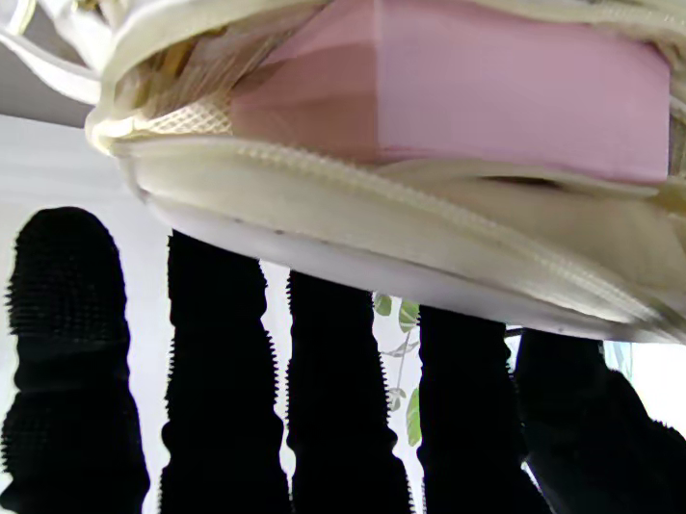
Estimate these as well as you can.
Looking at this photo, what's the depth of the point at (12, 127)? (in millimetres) About 387 mm
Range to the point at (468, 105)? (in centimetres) About 9.8 cm
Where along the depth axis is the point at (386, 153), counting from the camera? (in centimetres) About 9.2 cm
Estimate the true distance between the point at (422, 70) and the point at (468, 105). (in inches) About 0.4 in
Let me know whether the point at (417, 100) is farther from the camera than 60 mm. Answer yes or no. Yes
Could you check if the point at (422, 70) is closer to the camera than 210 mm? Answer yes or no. Yes
